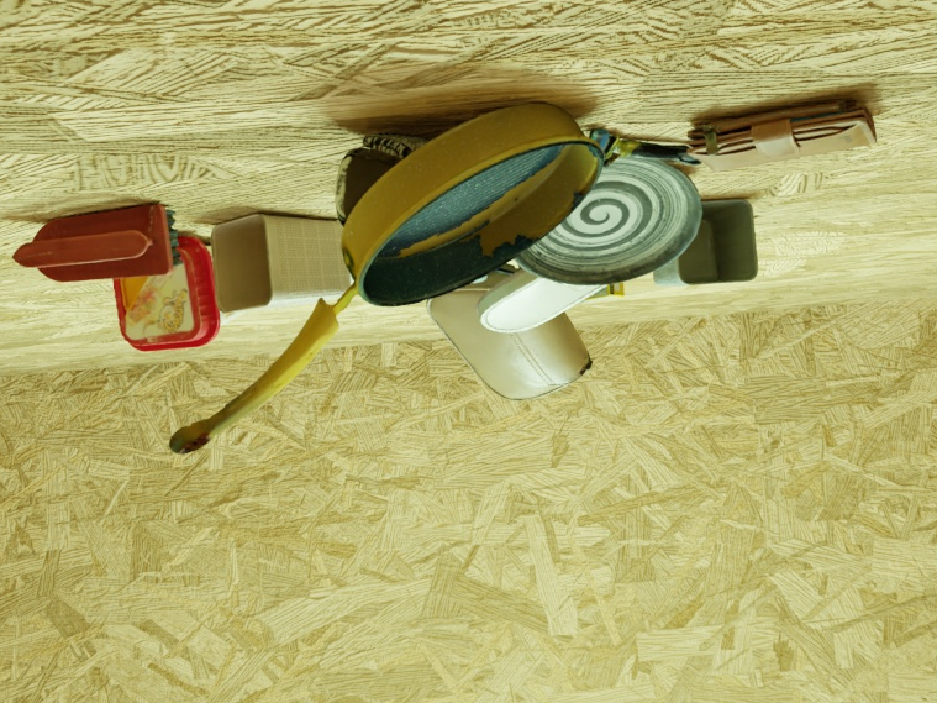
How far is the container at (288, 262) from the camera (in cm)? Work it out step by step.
Endpoints: (214, 271), (347, 271)
Real span ≈ 13.4 cm
Span in pixels = 347 - 214 = 133 px
Focal length ≈ 1130 px
Depth = focal length · real span / span in pixels = 1130 · 13.4 / 133 = 113.8 cm
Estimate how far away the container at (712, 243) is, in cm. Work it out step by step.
Endpoints: (653, 274), (757, 274)
Real span ≈ 11.6 cm
Span in pixels = 757 - 653 = 104 px
Depth = focal length · real span / span in pixels = 1130 · 11.6 / 104 = 126.0 cm
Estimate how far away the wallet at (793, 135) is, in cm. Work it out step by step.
Endpoints: (689, 152), (873, 120)
Real span ≈ 14.2 cm
Span in pixels = √((873 - 689)² + (152 - 120)²) = 187 px
Depth = focal length · real span / span in pixels = 1130 · 14.2 / 187 = 85.8 cm
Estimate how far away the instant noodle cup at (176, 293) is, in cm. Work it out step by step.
Endpoints: (181, 234), (181, 348)
Real span ≈ 12.2 cm
Span in pixels = 348 - 234 = 114 px
Depth = focal length · real span / span in pixels = 1130 · 12.2 / 114 = 120.9 cm
